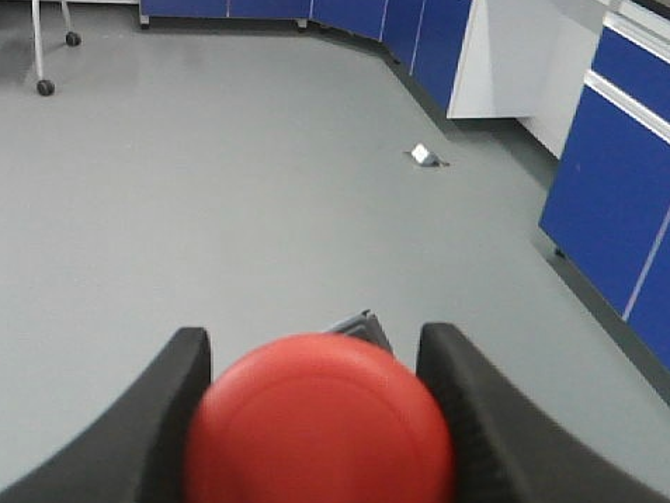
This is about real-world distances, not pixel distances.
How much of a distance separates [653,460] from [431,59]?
1.656 meters

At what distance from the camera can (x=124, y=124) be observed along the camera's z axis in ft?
7.635

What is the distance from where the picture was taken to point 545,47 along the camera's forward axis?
241.9 cm

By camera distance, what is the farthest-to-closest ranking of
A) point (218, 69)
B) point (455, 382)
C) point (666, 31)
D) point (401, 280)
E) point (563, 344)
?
1. point (218, 69)
2. point (401, 280)
3. point (563, 344)
4. point (666, 31)
5. point (455, 382)

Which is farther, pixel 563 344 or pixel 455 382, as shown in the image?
pixel 563 344

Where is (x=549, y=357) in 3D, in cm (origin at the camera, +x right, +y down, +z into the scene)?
(49.8, 24.4, 165.4)

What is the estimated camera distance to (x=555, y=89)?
2.445 meters

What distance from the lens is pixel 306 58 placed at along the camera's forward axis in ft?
9.882

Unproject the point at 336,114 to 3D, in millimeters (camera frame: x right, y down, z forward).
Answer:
(6, -516, 2579)

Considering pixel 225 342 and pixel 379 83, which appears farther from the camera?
pixel 379 83

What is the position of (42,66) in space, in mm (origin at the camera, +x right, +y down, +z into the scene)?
(-1051, -665, 2441)

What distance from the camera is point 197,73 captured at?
108.23 inches

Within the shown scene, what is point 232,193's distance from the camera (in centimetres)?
205.3

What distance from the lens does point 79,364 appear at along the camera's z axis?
1.462 m

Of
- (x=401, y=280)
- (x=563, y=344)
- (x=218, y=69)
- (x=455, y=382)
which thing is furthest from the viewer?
(x=218, y=69)

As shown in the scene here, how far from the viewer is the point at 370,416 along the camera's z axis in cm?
9.6

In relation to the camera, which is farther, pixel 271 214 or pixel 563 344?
pixel 271 214

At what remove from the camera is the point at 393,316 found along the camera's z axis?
169.8 centimetres

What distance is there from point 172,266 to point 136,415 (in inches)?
67.21

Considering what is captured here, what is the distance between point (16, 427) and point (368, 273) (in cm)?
89.0

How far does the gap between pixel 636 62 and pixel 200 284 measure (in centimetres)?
113.2

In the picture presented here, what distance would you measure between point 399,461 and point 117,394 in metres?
1.414

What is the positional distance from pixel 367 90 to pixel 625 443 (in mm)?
1753
